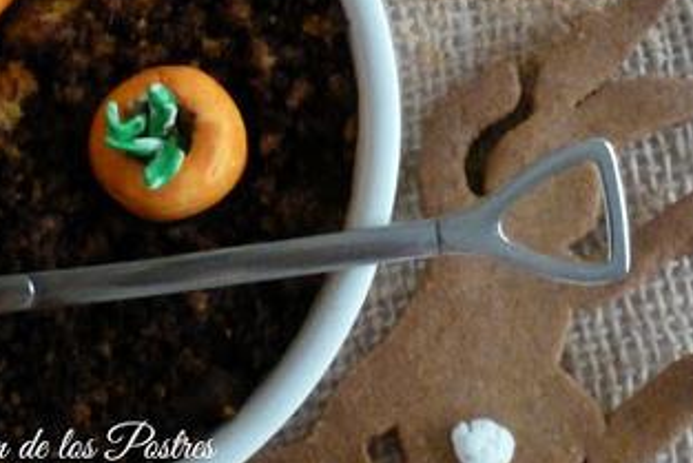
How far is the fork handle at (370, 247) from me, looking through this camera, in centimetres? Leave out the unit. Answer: 34.0
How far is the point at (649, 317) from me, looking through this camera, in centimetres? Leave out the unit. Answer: 41.3
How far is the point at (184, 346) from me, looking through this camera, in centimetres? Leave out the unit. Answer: 36.8
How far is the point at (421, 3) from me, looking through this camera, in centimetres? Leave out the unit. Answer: 42.1
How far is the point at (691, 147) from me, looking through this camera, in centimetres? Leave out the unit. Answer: 41.9
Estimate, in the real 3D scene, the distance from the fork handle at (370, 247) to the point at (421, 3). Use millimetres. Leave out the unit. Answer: 86
